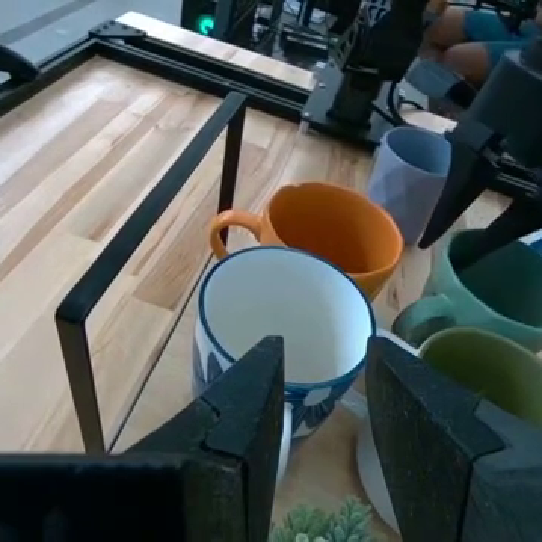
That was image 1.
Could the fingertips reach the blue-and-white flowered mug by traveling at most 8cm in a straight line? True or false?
False

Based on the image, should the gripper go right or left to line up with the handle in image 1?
Left

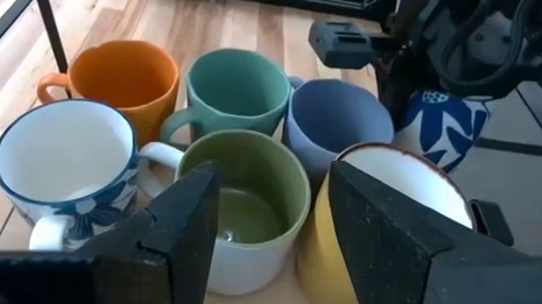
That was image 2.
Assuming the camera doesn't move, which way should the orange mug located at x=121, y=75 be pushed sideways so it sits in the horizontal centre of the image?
Right

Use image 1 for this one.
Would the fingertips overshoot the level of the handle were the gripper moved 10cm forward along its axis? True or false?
False

